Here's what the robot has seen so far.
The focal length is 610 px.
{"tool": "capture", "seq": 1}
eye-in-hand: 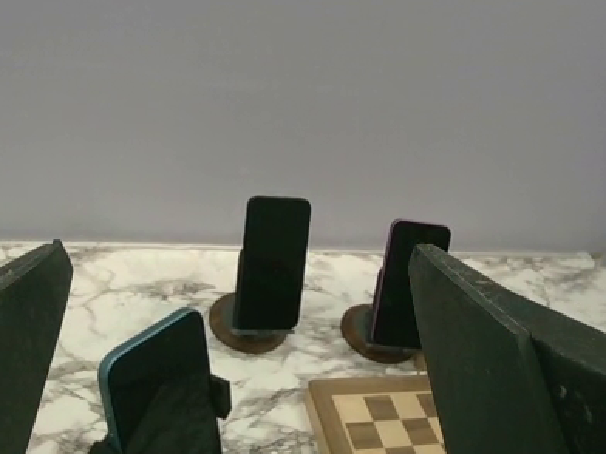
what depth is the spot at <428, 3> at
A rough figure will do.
27 inches or so.
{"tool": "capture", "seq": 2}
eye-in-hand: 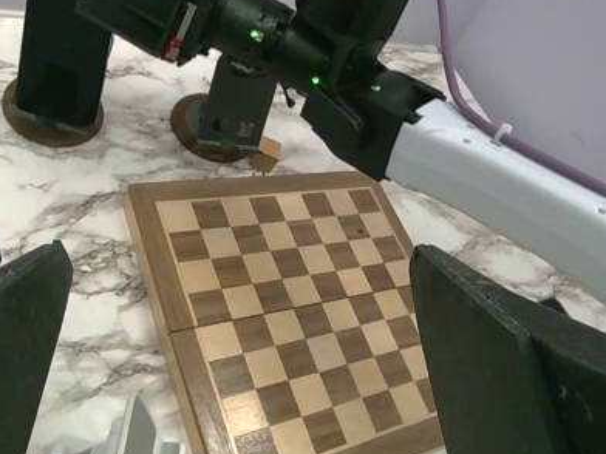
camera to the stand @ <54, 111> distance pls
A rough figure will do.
About 20 inches from the camera.
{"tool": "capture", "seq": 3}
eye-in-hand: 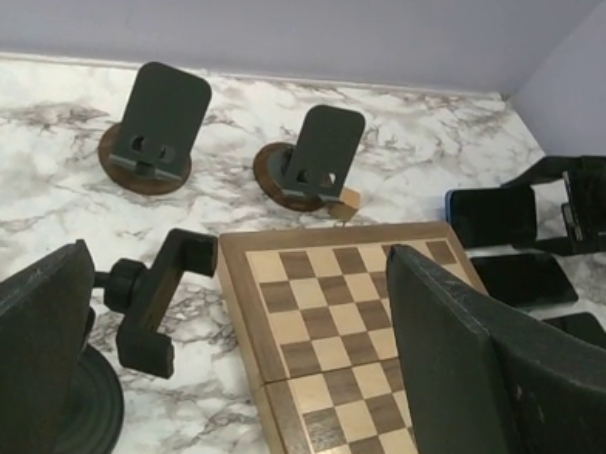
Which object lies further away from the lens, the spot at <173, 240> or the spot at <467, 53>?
the spot at <467, 53>
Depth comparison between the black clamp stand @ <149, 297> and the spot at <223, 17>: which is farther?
The more distant is the spot at <223, 17>.
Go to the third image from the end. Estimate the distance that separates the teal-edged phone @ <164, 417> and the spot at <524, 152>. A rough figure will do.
Close to 28 inches.
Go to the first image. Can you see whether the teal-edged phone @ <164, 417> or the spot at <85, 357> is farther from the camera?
The spot at <85, 357>, by depth.
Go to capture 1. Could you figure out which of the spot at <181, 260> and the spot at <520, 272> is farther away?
The spot at <520, 272> is further.
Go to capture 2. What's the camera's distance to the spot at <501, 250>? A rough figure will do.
I'd estimate 30 inches.
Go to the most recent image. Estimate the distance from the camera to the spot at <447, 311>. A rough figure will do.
The depth is 4 inches.
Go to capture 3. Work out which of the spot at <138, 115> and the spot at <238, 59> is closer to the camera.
The spot at <138, 115>, I think.
